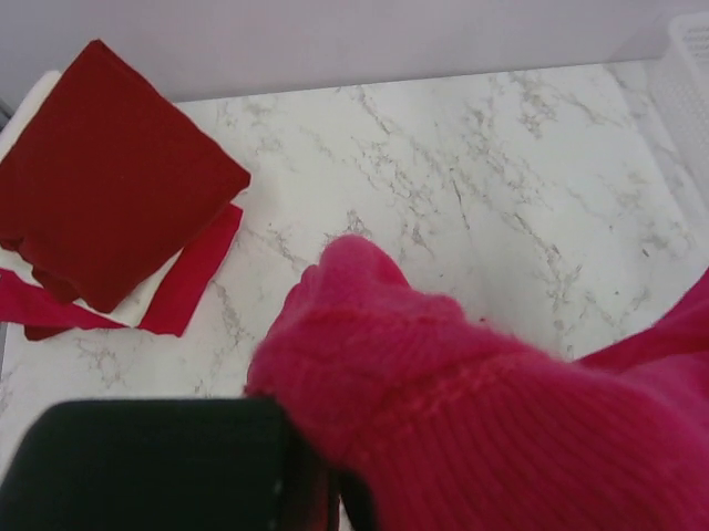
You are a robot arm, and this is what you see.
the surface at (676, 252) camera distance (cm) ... 59.4
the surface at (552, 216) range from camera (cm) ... 60.5
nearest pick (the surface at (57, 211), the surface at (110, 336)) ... surface at (57, 211)
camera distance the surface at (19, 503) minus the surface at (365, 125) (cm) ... -61.7
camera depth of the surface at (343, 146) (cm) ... 62.9
